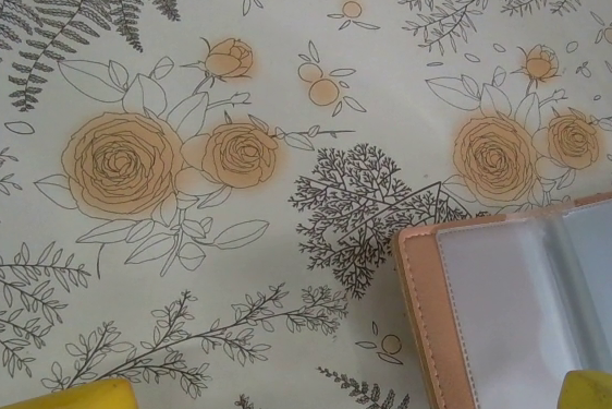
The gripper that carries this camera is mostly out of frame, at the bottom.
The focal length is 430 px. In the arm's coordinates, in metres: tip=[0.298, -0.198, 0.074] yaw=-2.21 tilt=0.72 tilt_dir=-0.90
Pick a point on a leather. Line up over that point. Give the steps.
Leather: at (420, 267)
Where the gripper would land: (309, 377)
Error right in the picture: about 0.030 m
Error up in the picture: about 0.033 m
Picture right, in the arm's axes = (cos(yaw), sin(yaw)) = (cos(-2.21), sin(-2.21)) = (-0.597, -0.803)
Picture up, in the arm's axes = (-sin(yaw), cos(yaw)) = (0.803, -0.597)
Move = error right * picture right + error up * picture up = 0.030 * (-0.597, -0.803) + 0.033 * (0.803, -0.597) = (0.009, -0.044) m
Goal = tip + move = (0.298, -0.198) + (0.009, -0.044) = (0.307, -0.242) m
Length of the move = sqrt(0.009^2 + (-0.044)^2) = 0.045 m
Lined up before moving (within 0.02 m)? 0.045 >= 0.02, so no
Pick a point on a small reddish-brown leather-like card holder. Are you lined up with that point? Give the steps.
Small reddish-brown leather-like card holder: at (523, 299)
Where the gripper would land: (309, 377)
Error right in the picture: about 0.075 m
Error up in the picture: about 0.025 m
Picture right, in the arm's axes = (cos(yaw), sin(yaw)) = (cos(-2.21), sin(-2.21)) = (-0.597, -0.803)
Picture up, in the arm's axes = (-sin(yaw), cos(yaw)) = (0.803, -0.597)
Move = error right * picture right + error up * picture up = 0.075 * (-0.597, -0.803) + 0.025 * (0.803, -0.597) = (-0.025, -0.075) m
Goal = tip + move = (0.298, -0.198) + (-0.025, -0.075) = (0.273, -0.273) m
Length of the move = sqrt((-0.025)^2 + (-0.075)^2) = 0.079 m
Lined up (within 0.02 m)? 0.079 >= 0.02, so no
